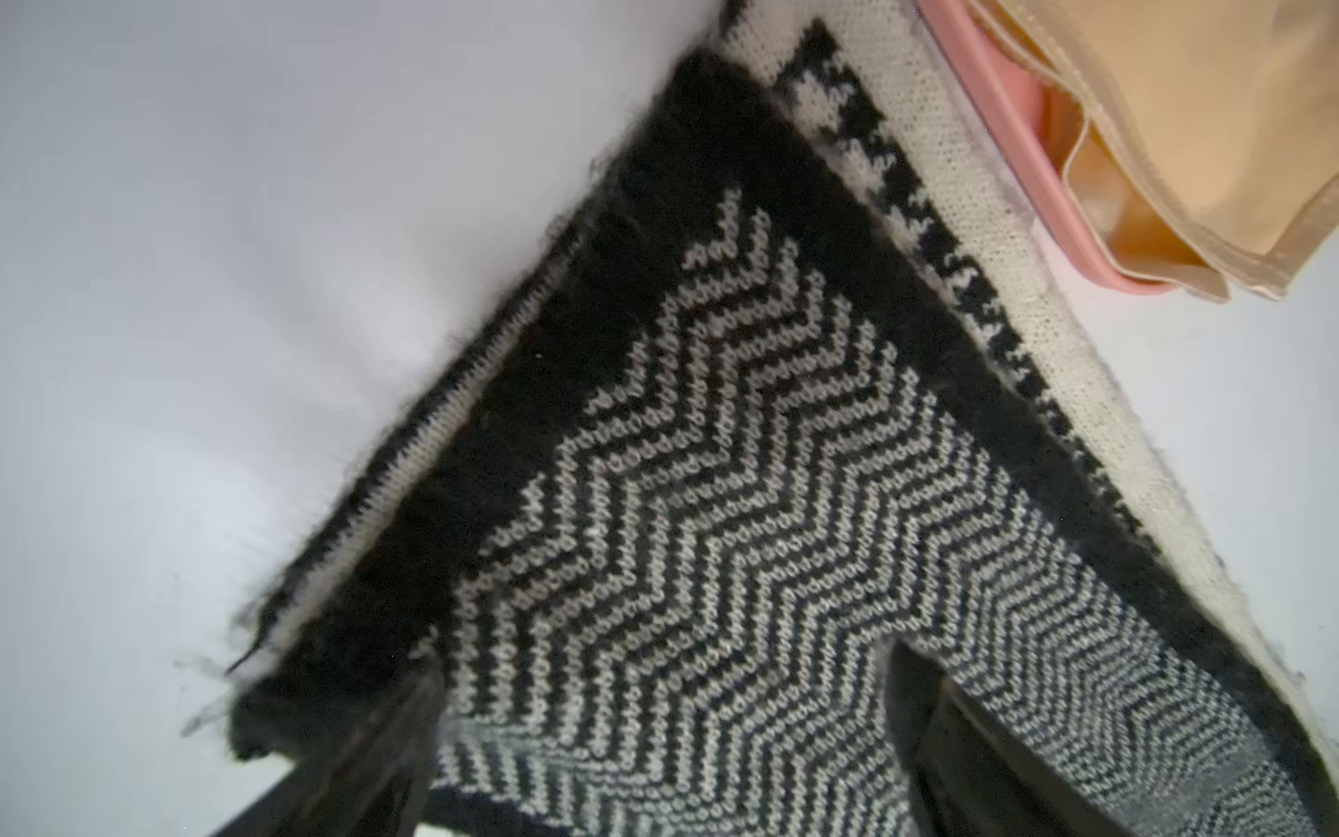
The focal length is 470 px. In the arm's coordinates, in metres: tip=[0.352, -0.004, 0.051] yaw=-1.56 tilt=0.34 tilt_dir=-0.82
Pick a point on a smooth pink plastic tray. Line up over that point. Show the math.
Smooth pink plastic tray: pixel (1030, 144)
Where the gripper would land: (633, 571)
Offset right in the picture ~ 0.105 m
Offset up in the picture ~ 0.105 m
Picture right, in the arm's axes = (cos(yaw), sin(yaw)) = (cos(-1.56), sin(-1.56)) = (0.011, -1.000)
Picture up, in the arm's axes = (-sin(yaw), cos(yaw)) = (1.000, 0.011)
Move = offset right * picture right + offset up * picture up = 0.105 * (0.011, -1.000) + 0.105 * (1.000, 0.011) = (0.106, -0.104) m
New position = tip + move = (0.352, -0.004) + (0.106, -0.104) = (0.458, -0.108) m
Distance to move = sqrt(0.106**2 + (-0.104)**2) = 0.148 m
Lined up to begin with (within 0.02 m)? 0.148 >= 0.02, so no
